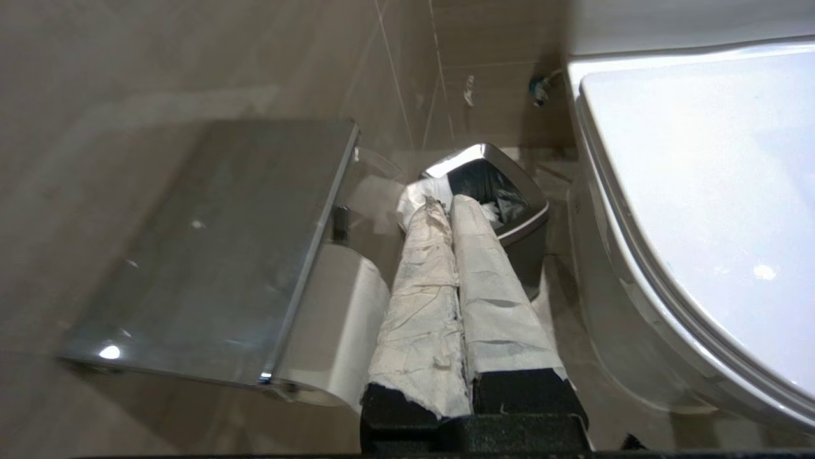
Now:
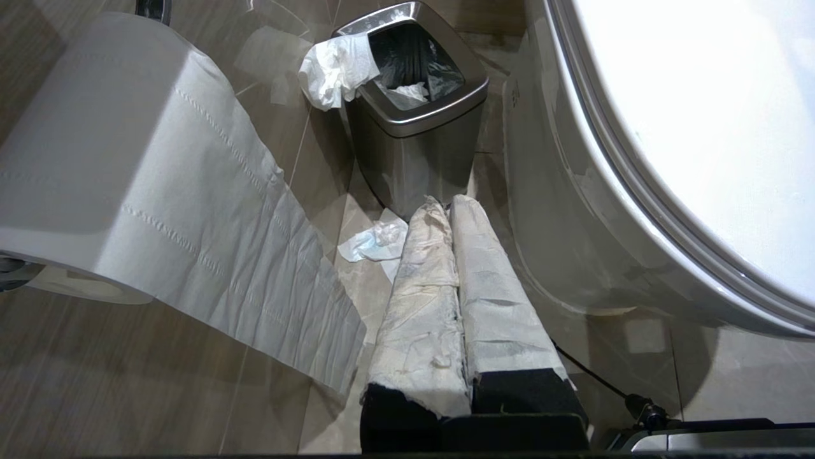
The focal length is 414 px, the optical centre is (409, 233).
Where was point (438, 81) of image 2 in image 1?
[506, 203]
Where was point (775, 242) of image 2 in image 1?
[798, 350]
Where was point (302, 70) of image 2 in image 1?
[398, 210]
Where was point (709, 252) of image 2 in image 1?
[740, 358]
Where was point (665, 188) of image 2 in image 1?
[693, 305]
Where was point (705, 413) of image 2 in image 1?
out of view
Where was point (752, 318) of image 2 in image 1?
[796, 418]
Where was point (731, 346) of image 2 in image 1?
out of view
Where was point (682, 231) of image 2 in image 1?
[713, 340]
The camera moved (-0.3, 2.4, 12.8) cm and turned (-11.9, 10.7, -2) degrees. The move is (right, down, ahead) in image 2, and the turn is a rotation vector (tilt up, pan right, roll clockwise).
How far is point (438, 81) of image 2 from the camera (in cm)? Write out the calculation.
In image 1: (506, 203)
Lens distortion: small
Corrected for the turn = (506, 203) rotated by (11.9, -10.7, 2) degrees = (431, 118)
Parallax in y = 118 - 81 = 37 px
Pixels from centre = 118 - 233 = -115 px
Depth = (focal length * move down - pixels from centre * move ahead) / parallax = (414 * 2.4 - (-115) * 12.8) / 37 = (993.6 - (-1472)) / 37 = 2465.6 / 37 = 66.6 cm
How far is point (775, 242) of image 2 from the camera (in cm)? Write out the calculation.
In image 1: (798, 350)
Lens distortion: small
Corrected for the turn = (798, 350) rotated by (11.9, -10.7, 2) degrees = (661, 262)
Parallax in x = 661 - 775 = -114 px
Pixels from centre = 661 - 409 = 252 px
Depth = (focal length * move right - pixels from centre * move ahead) / parallax = (414 * (-0.3) - 252 * 12.8) / (-114) = (-124.2 - 3225.6) / (-114) = -3349.8 / (-114) = 29.4 cm
